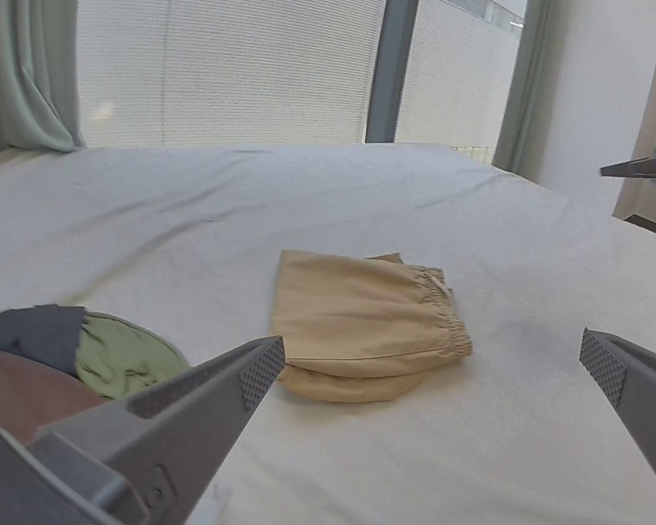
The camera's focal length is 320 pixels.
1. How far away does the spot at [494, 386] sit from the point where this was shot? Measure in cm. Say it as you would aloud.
thirty-six centimetres
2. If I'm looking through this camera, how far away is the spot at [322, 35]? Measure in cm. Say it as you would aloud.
one hundred nineteen centimetres
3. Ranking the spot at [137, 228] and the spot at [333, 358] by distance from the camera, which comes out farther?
the spot at [137, 228]
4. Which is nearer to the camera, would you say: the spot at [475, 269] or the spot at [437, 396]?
the spot at [437, 396]
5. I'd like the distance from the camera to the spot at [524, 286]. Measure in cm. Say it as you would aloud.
fifty-two centimetres
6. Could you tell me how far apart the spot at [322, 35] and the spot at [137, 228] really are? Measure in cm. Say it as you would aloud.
one hundred fourteen centimetres
